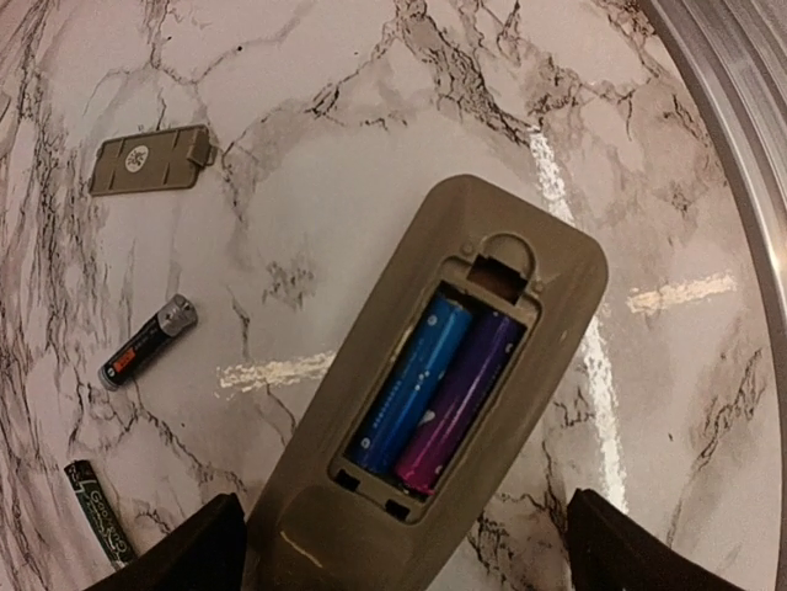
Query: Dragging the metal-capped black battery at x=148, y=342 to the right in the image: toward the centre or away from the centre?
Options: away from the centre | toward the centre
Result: toward the centre
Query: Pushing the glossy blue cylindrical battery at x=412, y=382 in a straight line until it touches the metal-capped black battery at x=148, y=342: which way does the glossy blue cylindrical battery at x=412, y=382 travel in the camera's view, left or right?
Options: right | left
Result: left
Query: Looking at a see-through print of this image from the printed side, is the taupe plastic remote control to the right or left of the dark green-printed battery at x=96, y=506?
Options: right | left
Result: right
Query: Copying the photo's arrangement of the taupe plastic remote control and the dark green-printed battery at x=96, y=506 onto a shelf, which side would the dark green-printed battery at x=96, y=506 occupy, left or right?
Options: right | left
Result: left
